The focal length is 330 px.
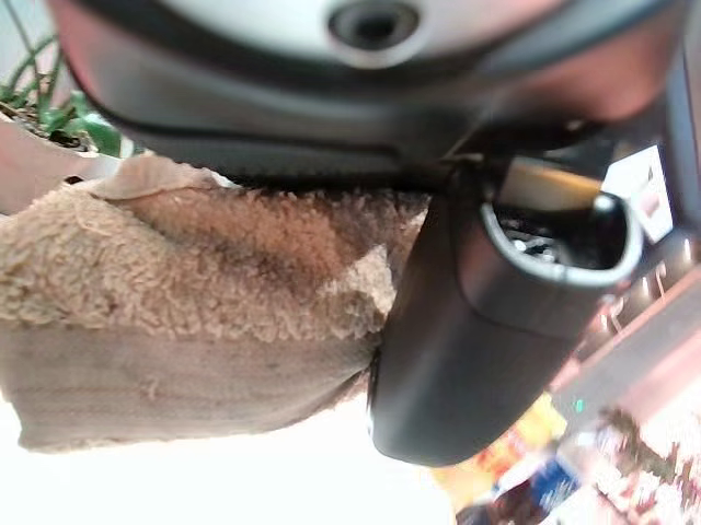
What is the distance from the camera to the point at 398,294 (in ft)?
0.282

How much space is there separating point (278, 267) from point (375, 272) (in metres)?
0.025

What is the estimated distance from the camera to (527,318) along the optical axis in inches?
2.51

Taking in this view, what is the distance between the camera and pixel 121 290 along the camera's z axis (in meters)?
0.082

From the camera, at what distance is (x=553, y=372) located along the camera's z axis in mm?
75

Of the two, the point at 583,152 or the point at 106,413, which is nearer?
the point at 583,152

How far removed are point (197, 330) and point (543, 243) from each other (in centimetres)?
8.3

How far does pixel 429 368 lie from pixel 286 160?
0.187 ft

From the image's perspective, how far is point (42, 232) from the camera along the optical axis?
76 mm

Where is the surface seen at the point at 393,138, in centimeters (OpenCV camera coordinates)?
(0.5, -2.6, 6.2)

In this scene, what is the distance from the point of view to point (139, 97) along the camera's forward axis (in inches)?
2.06

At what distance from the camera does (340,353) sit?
0.091 metres

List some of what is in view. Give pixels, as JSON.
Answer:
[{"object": "potted plant", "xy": [50, 116]}]

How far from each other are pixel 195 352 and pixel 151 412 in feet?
0.068

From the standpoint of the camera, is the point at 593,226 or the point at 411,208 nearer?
the point at 593,226

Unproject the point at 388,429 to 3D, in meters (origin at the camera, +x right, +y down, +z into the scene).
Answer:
(0.006, 0.041, 0.091)

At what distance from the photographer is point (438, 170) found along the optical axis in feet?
0.236

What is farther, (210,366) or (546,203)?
(210,366)
